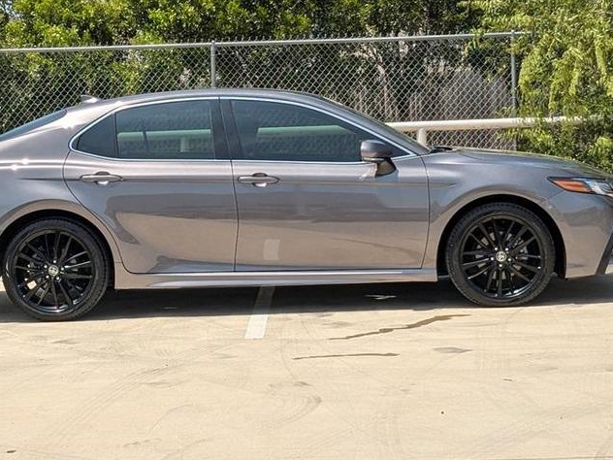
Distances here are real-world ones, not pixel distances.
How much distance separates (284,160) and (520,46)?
5.37 meters

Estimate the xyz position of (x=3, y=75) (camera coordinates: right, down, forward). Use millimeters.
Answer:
(-3705, -1890, 13715)

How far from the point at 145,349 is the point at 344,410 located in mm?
1842

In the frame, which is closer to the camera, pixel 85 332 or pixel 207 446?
pixel 207 446

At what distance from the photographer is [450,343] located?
7.01 metres

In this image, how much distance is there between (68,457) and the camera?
5.08 meters

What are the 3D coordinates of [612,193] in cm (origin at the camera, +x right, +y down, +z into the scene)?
(217, -26, 803)

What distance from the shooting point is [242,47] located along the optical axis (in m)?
13.5

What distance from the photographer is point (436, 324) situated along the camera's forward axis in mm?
7538

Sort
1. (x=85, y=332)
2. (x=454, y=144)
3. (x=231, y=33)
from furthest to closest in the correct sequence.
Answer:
(x=231, y=33) > (x=454, y=144) > (x=85, y=332)

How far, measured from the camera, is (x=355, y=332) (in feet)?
24.3

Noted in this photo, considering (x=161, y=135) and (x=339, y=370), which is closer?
(x=339, y=370)

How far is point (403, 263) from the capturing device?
786 cm

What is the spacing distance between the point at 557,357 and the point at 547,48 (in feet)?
17.9

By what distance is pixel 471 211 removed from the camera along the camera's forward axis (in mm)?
7848

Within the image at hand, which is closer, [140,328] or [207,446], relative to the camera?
[207,446]

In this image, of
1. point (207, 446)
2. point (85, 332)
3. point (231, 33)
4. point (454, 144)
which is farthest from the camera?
point (231, 33)

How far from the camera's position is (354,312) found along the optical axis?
26.3 ft

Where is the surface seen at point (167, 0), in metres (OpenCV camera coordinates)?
(-2.21, -3.64, 17.81)

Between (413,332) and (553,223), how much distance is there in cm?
136

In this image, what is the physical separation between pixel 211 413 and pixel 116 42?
13372 millimetres

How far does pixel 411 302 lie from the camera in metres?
8.31

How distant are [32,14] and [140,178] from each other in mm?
12315
